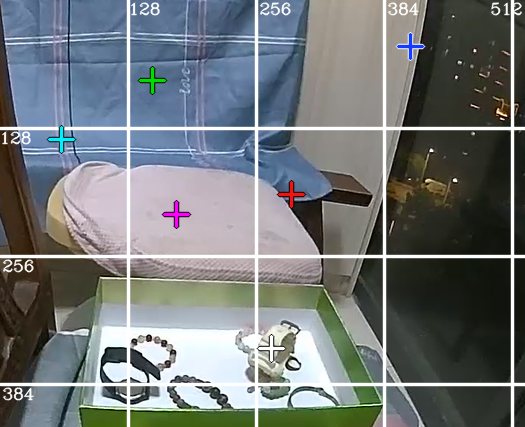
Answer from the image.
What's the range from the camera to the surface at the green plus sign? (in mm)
The depth is 1095mm.
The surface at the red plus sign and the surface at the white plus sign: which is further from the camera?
It would be the surface at the red plus sign.
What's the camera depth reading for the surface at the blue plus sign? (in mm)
Close to 1256mm.
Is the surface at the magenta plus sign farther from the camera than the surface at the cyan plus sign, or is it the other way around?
That would be the surface at the cyan plus sign.
